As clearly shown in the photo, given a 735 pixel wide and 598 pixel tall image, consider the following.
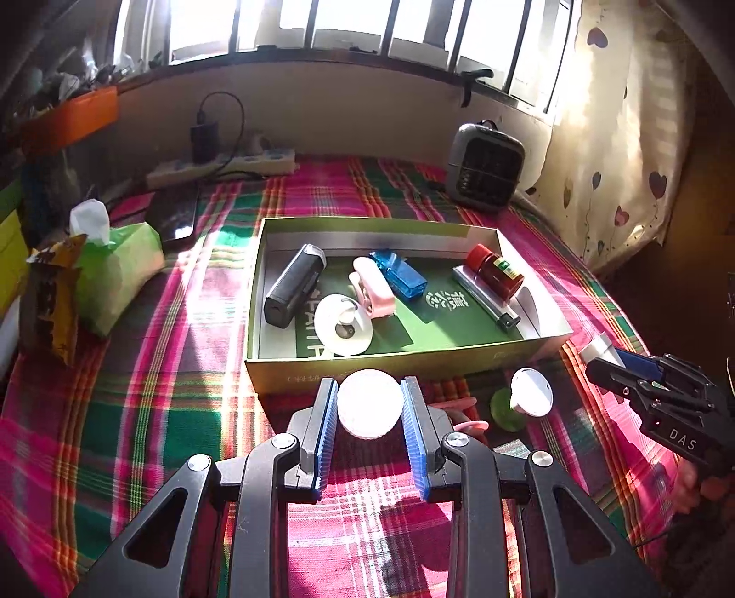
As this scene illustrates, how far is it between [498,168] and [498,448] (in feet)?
1.266

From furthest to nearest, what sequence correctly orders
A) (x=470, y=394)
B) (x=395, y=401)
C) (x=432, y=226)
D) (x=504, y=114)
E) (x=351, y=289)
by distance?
1. (x=504, y=114)
2. (x=432, y=226)
3. (x=351, y=289)
4. (x=470, y=394)
5. (x=395, y=401)

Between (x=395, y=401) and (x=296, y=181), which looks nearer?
(x=395, y=401)

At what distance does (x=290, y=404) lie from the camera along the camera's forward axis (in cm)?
15.6

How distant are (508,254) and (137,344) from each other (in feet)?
1.136

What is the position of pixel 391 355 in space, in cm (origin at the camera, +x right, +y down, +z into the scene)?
(1.3, 2.2, 14.7)

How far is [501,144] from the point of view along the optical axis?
33.0 centimetres

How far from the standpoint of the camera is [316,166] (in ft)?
1.415

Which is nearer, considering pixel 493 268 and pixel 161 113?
pixel 493 268

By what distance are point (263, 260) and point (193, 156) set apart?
30.7 centimetres

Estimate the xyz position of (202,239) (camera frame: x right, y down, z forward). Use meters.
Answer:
(-0.168, -0.075, 0.249)

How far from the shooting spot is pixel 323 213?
31.3 cm

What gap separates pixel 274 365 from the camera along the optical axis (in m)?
0.136

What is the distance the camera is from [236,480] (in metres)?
0.063

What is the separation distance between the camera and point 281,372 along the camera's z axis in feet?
0.462

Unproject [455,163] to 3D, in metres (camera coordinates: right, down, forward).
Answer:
(0.135, -0.223, 0.367)

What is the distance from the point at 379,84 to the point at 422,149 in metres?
0.166

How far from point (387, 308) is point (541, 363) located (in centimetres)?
14.2

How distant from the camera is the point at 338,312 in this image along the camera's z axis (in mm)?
180

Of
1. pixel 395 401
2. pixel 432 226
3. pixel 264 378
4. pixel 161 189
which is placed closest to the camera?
pixel 395 401

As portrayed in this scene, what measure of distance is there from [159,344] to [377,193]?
1.075 ft

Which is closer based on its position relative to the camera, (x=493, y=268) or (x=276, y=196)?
(x=493, y=268)

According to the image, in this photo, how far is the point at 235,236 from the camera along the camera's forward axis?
259 mm
